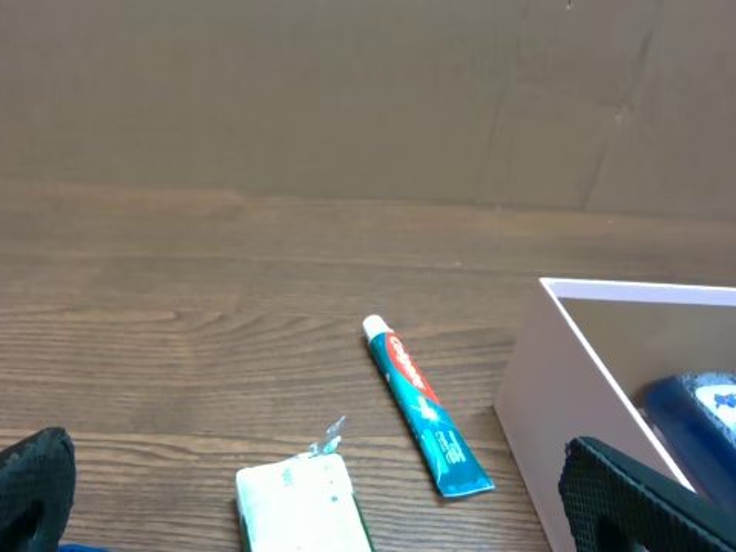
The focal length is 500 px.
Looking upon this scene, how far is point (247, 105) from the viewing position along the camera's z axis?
539 mm

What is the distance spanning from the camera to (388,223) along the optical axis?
0.57 meters

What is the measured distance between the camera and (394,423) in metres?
0.32

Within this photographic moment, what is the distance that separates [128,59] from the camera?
49.8 centimetres

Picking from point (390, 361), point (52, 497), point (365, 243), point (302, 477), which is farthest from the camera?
point (365, 243)

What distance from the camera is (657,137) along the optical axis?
0.62 metres

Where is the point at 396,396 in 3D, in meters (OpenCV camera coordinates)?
(0.018, 0.079, 0.330)

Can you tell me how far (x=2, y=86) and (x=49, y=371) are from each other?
370 mm

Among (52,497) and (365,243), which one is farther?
(365,243)

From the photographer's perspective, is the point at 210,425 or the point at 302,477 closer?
the point at 302,477

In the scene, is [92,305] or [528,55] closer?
[92,305]

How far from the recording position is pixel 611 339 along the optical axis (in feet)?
1.06

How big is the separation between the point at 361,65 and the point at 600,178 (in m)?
0.33

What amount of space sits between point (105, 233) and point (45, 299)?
114mm

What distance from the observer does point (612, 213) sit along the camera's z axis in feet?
2.20

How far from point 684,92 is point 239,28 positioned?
0.50 metres

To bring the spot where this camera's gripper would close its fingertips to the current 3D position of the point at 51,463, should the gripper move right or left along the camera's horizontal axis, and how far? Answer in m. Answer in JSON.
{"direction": "left", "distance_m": 0.046}

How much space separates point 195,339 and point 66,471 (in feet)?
0.92

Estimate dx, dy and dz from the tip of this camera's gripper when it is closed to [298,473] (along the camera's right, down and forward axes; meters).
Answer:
(-0.025, 0.065, 0.152)

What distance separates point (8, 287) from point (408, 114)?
0.43 meters

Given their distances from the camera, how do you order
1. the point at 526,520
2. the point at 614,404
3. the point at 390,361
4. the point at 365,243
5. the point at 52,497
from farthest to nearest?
1. the point at 365,243
2. the point at 390,361
3. the point at 526,520
4. the point at 614,404
5. the point at 52,497

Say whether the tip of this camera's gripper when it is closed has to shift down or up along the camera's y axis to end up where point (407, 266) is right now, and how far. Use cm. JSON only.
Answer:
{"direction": "up", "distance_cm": 4.4}

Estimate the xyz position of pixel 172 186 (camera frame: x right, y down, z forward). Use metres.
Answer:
(-0.235, -0.108, 0.578)

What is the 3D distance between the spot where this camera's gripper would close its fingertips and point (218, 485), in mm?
200

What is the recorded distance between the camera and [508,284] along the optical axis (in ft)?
1.60

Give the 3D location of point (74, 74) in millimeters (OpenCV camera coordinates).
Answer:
(-311, -214, 498)

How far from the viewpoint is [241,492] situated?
23.6 cm
